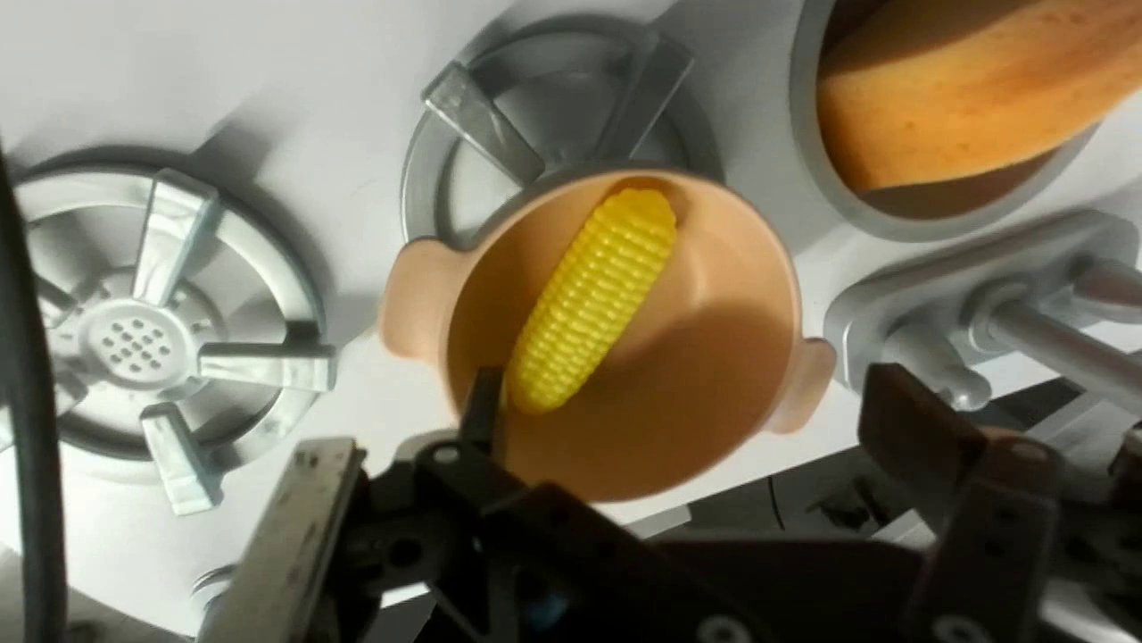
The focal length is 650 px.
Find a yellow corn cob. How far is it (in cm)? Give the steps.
Position in the image: (593, 299)
Endpoints: (518, 409), (660, 191)
Span in the image = √((660 - 518)² + (409 - 191)²) = 260 px
Actual span ≈ 9.1 cm
Depth = focal length · actual span / span in the image = 650 · 9.1 / 260 = 22.8 cm
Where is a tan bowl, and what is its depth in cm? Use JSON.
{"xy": [713, 357], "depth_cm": 24.5}
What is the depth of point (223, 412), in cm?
26.8
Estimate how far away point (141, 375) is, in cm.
24.7
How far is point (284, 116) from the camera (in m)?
0.23
